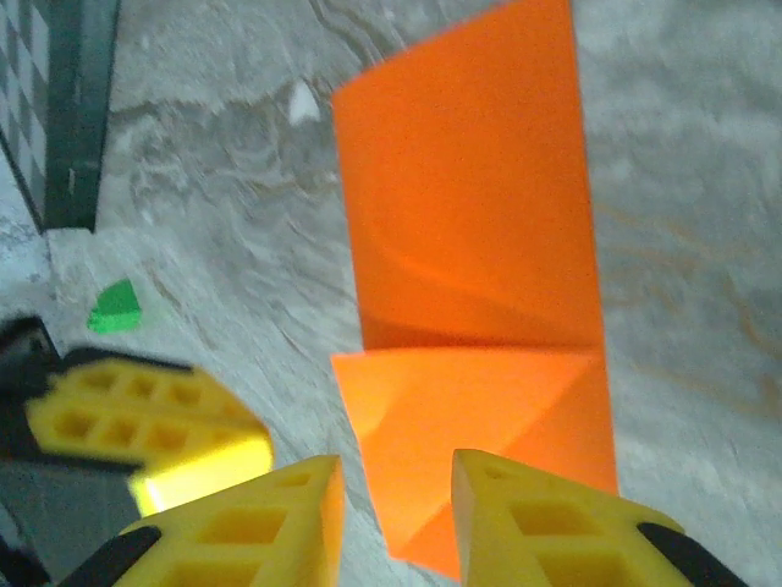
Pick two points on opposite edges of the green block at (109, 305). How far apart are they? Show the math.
Physical size ≈ 3.4 cm
Opposite edges: (104, 290), (119, 330)
Size in pixels = √((119 - 104)² + (330 - 290)²) = 43 px
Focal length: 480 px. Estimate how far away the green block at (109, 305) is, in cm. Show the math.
Depth = focal length × physical size / size in pixels = 480 × 3.4 / 43 = 38.0 cm
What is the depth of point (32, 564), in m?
0.135
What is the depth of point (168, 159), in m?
0.311
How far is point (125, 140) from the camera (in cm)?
35.8
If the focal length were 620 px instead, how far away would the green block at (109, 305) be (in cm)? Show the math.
Depth = focal length × physical size / size in pixels = 620 × 3.4 / 43 = 49.0 cm
